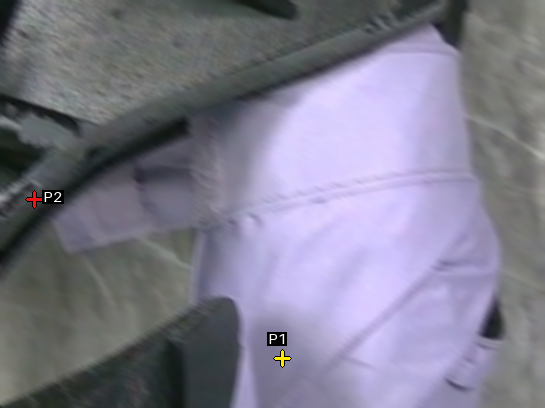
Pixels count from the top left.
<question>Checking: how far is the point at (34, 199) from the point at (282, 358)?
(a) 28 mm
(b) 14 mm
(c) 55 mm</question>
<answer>c</answer>
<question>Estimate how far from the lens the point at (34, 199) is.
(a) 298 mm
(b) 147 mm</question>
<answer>b</answer>
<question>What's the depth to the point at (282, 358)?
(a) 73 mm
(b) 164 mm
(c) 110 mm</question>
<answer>b</answer>
